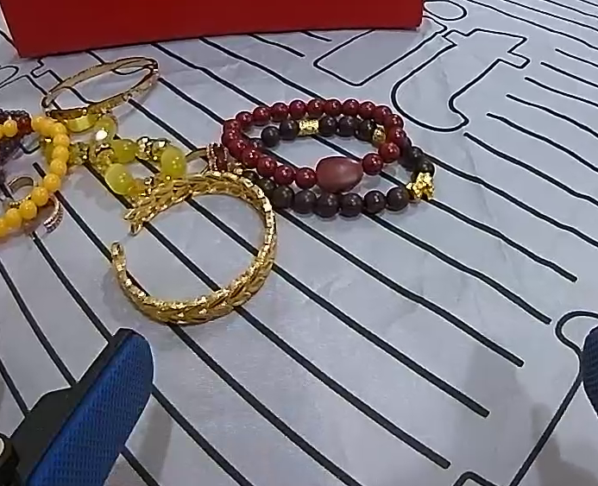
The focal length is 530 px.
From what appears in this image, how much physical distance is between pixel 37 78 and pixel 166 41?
0.08 m

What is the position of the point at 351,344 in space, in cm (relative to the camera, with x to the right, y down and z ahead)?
(1.5, 2.9, 15.1)

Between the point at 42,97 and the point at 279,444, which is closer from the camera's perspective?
the point at 279,444

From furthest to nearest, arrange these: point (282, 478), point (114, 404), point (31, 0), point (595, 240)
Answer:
point (31, 0), point (595, 240), point (282, 478), point (114, 404)

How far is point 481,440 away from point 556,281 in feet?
0.19

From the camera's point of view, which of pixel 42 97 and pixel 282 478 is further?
pixel 42 97

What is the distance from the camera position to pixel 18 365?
0.505 ft

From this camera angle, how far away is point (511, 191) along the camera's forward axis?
0.595 feet

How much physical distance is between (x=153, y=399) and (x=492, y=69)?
0.20 metres

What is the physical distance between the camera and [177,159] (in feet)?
0.65

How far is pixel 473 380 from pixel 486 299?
0.03 meters

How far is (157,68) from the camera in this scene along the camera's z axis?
0.24m

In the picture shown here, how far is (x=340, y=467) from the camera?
128 mm

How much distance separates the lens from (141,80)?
9.77 inches

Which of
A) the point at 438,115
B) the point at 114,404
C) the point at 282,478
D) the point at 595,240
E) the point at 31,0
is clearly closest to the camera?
the point at 114,404

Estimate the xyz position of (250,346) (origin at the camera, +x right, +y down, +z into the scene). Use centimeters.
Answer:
(-1.4, 3.0, 15.4)

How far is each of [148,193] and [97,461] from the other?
120mm

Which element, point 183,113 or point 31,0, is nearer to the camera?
point 183,113

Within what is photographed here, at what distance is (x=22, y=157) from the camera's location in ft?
0.73

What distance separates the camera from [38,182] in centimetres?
21.1

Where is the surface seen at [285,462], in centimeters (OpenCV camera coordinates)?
(-0.5, 5.7, 13.0)

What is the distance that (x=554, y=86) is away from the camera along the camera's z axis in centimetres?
21.8

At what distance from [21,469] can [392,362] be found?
10.2cm
